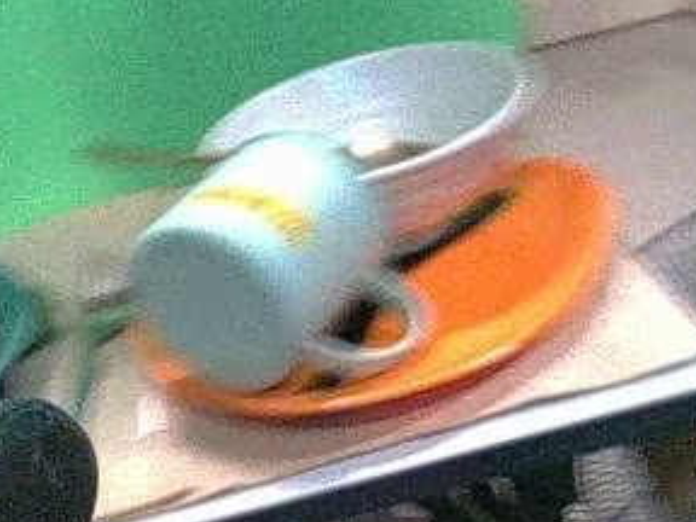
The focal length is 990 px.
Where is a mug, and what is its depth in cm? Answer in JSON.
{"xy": [271, 245], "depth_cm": 34.2}
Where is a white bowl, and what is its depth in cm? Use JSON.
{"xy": [460, 100], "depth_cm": 49.2}
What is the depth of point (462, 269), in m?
0.436
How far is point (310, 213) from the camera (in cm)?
36.1
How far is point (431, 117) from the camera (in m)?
0.505
